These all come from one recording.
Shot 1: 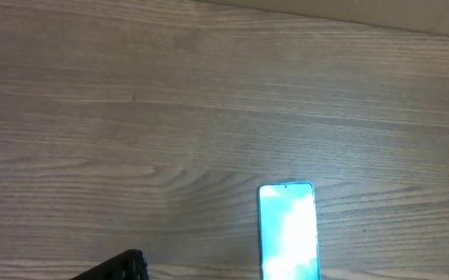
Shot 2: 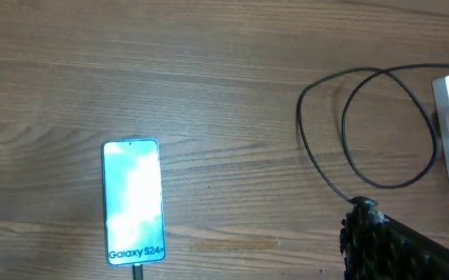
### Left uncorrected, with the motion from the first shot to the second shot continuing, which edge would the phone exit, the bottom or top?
top

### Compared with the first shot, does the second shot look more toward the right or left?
right

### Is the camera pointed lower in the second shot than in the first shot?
yes

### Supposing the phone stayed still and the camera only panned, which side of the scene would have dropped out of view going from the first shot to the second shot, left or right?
left

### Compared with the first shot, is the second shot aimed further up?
no

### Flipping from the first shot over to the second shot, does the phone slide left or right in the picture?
left

